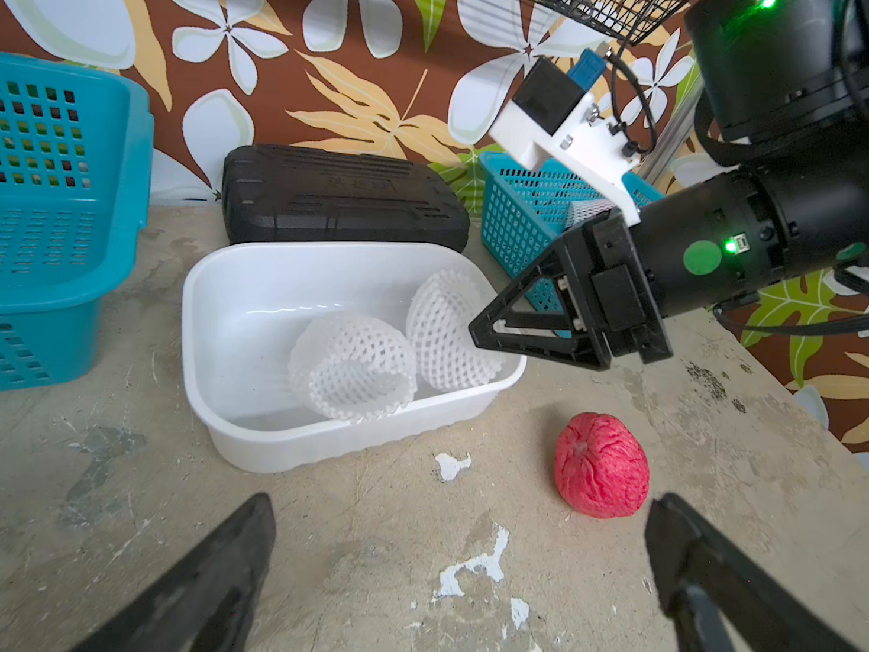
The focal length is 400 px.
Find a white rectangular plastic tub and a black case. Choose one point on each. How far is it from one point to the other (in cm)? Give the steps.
White rectangular plastic tub: pixel (256, 290), depth ≈ 33.0 cm
Black case: pixel (296, 191), depth ≈ 37.5 cm
Offset across the image ≈ 8.8 cm
Depth offset = 37.5 - 33.0 = 4.5 cm
Distance = √(offset across the image² + depth offset²) = √(8.8² + 4.5²) = 9.9 cm
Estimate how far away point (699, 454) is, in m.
0.418
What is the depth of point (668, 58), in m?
0.632
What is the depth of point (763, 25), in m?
0.149
